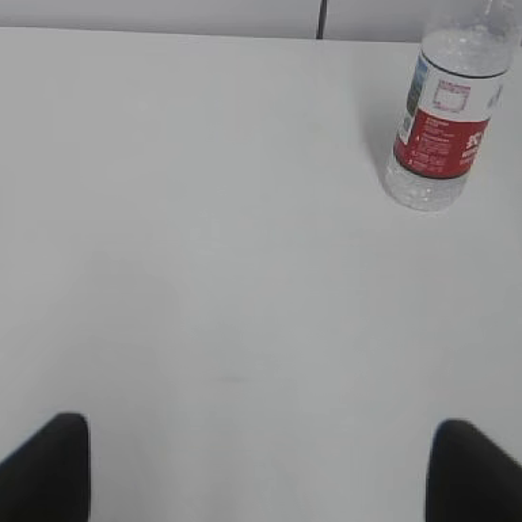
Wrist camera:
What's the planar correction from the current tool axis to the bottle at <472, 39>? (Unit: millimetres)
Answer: It's 132 mm right and 57 mm up.
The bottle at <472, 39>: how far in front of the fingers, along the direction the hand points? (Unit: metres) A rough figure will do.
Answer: 0.34 m more.
